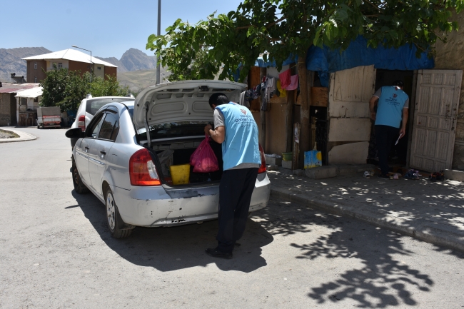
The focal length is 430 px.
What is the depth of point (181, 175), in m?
5.215
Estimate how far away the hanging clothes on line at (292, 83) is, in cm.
975.0
